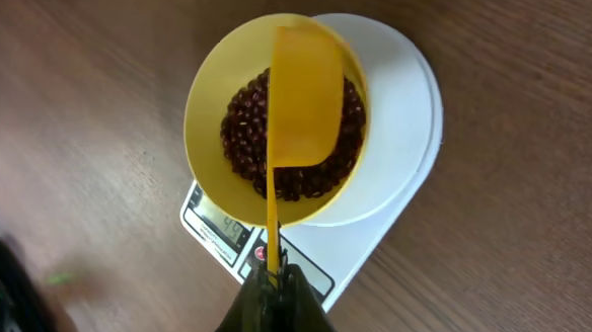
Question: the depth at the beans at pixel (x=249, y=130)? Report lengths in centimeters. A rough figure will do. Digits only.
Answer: 22

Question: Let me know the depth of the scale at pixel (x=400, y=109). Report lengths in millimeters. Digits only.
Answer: 198

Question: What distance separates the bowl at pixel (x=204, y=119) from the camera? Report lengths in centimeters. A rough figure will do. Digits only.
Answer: 22

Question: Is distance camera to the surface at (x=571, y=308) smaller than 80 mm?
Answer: Nope.

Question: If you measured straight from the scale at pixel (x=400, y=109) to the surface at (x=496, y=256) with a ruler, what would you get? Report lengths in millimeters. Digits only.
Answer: 111

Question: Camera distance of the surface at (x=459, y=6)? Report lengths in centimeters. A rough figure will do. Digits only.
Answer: 22

